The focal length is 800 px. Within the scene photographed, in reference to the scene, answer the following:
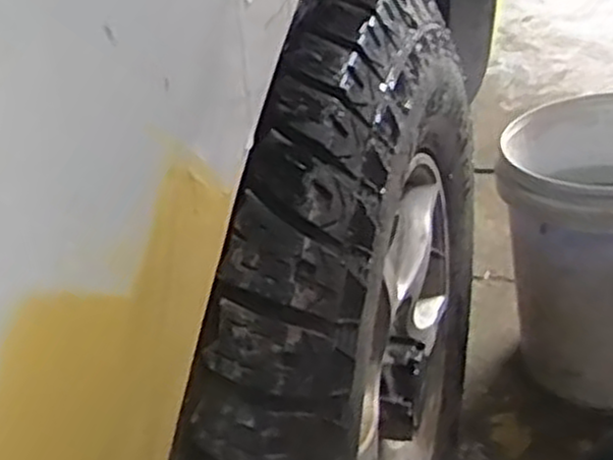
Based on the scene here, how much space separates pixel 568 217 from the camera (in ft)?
3.190

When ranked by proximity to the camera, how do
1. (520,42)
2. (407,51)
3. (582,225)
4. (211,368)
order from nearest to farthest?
(211,368) < (407,51) < (582,225) < (520,42)

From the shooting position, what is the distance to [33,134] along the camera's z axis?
0.218 m

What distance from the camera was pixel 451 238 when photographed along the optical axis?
93.9 centimetres

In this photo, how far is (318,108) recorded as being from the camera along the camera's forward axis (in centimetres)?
47.1

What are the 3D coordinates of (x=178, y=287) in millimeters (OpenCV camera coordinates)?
(-41, 19, 259)

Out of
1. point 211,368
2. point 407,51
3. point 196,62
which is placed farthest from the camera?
point 407,51

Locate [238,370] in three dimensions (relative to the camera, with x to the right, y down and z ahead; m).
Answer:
(-0.035, 0.073, 0.412)

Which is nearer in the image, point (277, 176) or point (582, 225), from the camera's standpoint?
point (277, 176)

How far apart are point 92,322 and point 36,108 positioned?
0.060 metres

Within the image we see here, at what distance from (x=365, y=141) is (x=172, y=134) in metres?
0.259

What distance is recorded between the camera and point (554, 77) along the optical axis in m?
2.280

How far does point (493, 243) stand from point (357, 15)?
1.113m

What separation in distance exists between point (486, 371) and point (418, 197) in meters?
0.602

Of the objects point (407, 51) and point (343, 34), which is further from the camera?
point (407, 51)

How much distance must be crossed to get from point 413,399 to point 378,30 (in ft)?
1.142

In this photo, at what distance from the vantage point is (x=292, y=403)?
16.52 inches

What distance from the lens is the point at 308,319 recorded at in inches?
16.92

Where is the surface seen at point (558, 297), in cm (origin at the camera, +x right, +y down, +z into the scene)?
(34.1, 9.2, 107.1)

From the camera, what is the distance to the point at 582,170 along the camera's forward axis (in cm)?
123.6

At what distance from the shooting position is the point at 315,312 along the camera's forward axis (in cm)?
43.5

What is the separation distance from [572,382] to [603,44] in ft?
5.705

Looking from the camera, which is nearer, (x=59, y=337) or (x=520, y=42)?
(x=59, y=337)
